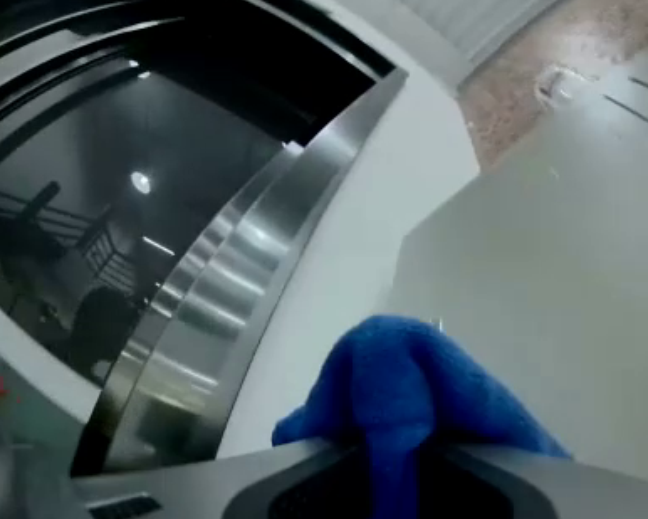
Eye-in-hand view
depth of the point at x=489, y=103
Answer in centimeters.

148.9 cm

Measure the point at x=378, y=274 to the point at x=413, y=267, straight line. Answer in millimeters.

98 mm

